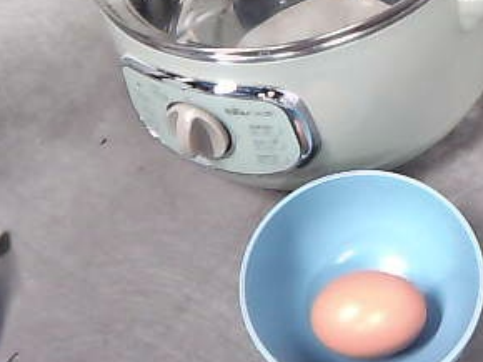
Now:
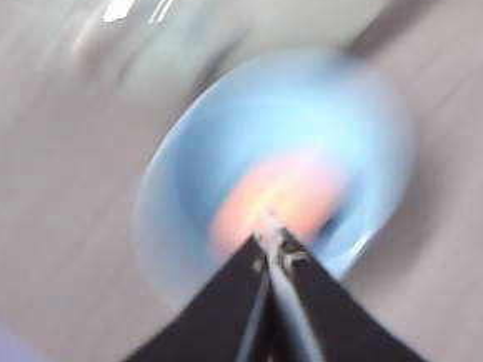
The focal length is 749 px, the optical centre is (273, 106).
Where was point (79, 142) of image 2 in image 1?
[170, 231]
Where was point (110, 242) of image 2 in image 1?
[198, 335]
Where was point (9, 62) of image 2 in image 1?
[105, 149]
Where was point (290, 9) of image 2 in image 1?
[383, 109]
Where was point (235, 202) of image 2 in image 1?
[325, 301]
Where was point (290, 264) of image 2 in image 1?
on the gripper
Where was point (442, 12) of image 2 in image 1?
out of view
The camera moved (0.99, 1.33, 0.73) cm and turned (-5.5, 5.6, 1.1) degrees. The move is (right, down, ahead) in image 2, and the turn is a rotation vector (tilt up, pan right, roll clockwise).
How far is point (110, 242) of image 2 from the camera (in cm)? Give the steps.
Match in image 1: (198, 335)
Lens distortion: small
Corrected for the turn = (198, 335) rotated by (5.5, -5.6, -1.1) degrees = (130, 263)
Shift in y = 263 - 242 = 21 px
Pixels from centre = 263 - 106 = 157 px
Depth = (focal length * move down - pixels from centre * move ahead) / shift = (749 * 1.33 - 157 * 0.73) / 21 = (996.17 - 114.61) / 21 = 881.56 / 21 = 42.0 cm
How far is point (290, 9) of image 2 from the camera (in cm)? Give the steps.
Match in image 1: (383, 109)
Lens distortion: small
Corrected for the turn = (383, 109) rotated by (5.5, -5.6, -1.1) degrees = (309, 36)
Shift in y = 36 - 9 = 27 px
Pixels from centre = 36 - 106 = -70 px
Depth = (focal length * move down - pixels from centre * move ahead) / shift = (749 * 1.33 - (-70) * 0.73) / 27 = (996.17 - (-51.1)) / 27 = 1047.27 / 27 = 38.8 cm
